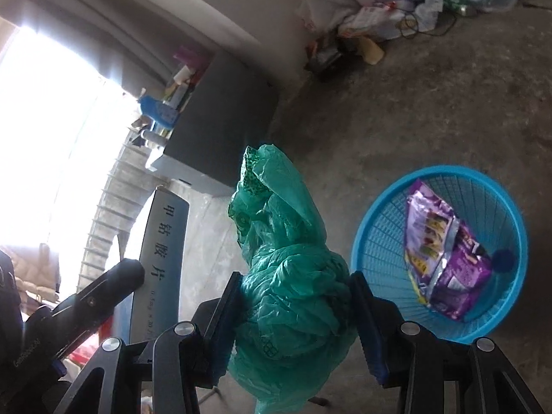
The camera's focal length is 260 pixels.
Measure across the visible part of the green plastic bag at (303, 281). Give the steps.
Actual size ≈ 4.5 cm
Edge pixels: (242, 281), (348, 281)
Size in the image = 348 − 242 = 106 px
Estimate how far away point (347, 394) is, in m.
0.485
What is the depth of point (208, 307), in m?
0.092
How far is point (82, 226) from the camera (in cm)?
167.8
